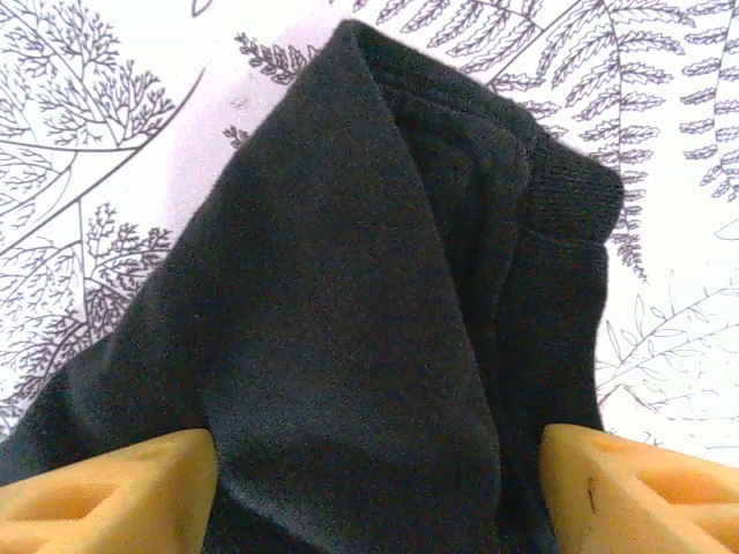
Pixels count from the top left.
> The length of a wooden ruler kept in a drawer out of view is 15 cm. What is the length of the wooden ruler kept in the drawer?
15 cm
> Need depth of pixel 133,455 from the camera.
7.8 cm.
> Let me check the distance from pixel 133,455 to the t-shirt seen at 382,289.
5.3 cm.
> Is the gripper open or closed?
The gripper is open, with its two fingers spread apart.
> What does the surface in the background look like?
It is a white surface printed with dark line drawings of ferns and other plants.
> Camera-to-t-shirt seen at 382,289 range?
8.2 cm.
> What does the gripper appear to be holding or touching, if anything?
Dark fabric, possibly a garment
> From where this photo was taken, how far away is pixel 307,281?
8.5 cm.
